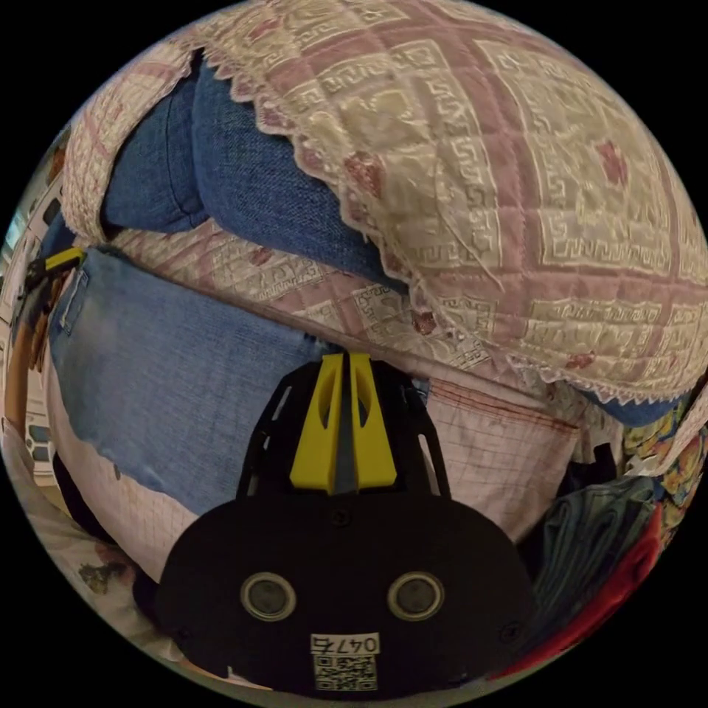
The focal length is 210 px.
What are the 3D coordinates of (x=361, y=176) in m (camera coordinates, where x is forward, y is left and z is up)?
(0.097, -0.002, 0.110)

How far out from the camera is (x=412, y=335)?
0.835 feet

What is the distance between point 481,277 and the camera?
0.411 ft

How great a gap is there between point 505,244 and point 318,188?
5.15 inches

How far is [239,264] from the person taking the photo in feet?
0.85

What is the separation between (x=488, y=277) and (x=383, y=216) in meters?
0.08

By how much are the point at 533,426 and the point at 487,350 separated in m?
0.14

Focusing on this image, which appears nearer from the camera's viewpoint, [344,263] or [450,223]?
[450,223]

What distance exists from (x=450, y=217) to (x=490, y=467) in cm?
28.5

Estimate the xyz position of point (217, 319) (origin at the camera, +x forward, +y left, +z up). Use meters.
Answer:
(0.235, 0.186, 0.051)

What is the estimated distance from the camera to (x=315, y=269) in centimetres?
26.5

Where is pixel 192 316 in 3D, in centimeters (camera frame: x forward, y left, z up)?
(23.2, 23.0, 5.9)

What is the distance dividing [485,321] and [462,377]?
0.10 m

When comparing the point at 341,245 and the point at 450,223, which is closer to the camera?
the point at 450,223

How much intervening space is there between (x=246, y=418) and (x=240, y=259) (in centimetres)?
22.8

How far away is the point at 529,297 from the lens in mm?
117

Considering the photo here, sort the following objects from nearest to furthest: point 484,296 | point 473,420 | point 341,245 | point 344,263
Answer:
point 484,296, point 341,245, point 344,263, point 473,420

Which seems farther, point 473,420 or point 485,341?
point 473,420

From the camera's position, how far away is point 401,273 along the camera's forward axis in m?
0.15

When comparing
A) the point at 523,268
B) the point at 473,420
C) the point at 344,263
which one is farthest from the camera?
the point at 473,420

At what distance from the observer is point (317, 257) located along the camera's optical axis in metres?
0.20

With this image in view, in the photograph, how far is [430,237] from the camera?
4.62 inches

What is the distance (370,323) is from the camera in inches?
10.00
